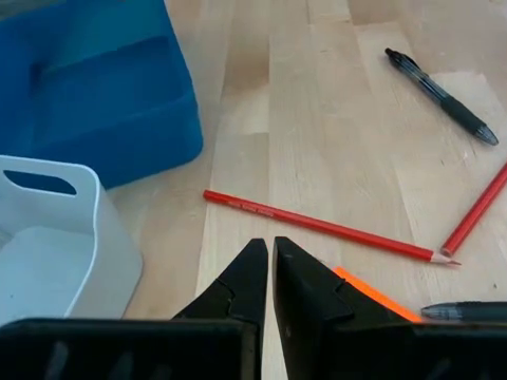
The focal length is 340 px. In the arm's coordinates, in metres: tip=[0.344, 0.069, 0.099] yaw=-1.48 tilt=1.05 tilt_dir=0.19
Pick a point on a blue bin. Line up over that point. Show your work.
Blue bin: pixel (81, 99)
Spot straight below the gripper: (291, 348)
Gap right in the image ≈ -0.204 m
Gap up in the image ≈ 0.265 m
Image right, in the arm's axes = (cos(yaw), sin(yaw)) = (cos(-1.48), sin(-1.48)) = (0.091, -0.996)
Image up, in the arm's axes = (-sin(yaw), cos(yaw)) = (0.996, 0.091)
Move = gap right * image right + gap up * image up = -0.204 * (0.091, -0.996) + 0.265 * (0.996, 0.091) = (0.245, 0.227) m
New position = tip + move = (0.344, 0.069) + (0.245, 0.227) = (0.589, 0.296) m
Length of the move = sqrt(0.245^2 + 0.227^2) = 0.334 m
Lined up to begin with (within 0.02 m)? 0.334 >= 0.02, so no
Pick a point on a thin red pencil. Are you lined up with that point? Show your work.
Thin red pencil: pixel (471, 217)
Spot straight below the gripper: (291, 348)
Gap right in the image ≈ 0.121 m
Gap up in the image ≈ 0.070 m
Image right, in the arm's axes = (cos(yaw), sin(yaw)) = (cos(-1.48), sin(-1.48)) = (0.091, -0.996)
Image up, in the arm's axes = (-sin(yaw), cos(yaw)) = (0.996, 0.091)
Move = gap right * image right + gap up * image up = 0.121 * (0.091, -0.996) + 0.070 * (0.996, 0.091) = (0.081, -0.114) m
New position = tip + move = (0.344, 0.069) + (0.081, -0.114) = (0.425, -0.045) m
Length of the move = sqrt(0.081^2 + (-0.114)^2) = 0.140 m
Lined up (within 0.02 m)? 0.140 >= 0.02, so no
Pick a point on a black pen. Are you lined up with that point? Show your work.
Black pen: pixel (402, 62)
Spot straight below the gripper: (291, 348)
Gap right in the image ≈ 0.127 m
Gap up in the image ≈ 0.238 m
Image right, in the arm's axes = (cos(yaw), sin(yaw)) = (cos(-1.48), sin(-1.48)) = (0.091, -0.996)
Image up, in the arm's axes = (-sin(yaw), cos(yaw)) = (0.996, 0.091)
Move = gap right * image right + gap up * image up = 0.127 * (0.091, -0.996) + 0.238 * (0.996, 0.091) = (0.249, -0.105) m
New position = tip + move = (0.344, 0.069) + (0.249, -0.105) = (0.593, -0.036) m
Length of the move = sqrt(0.249^2 + (-0.105)^2) = 0.270 m
Lined up (within 0.02 m)? 0.270 >= 0.02, so no
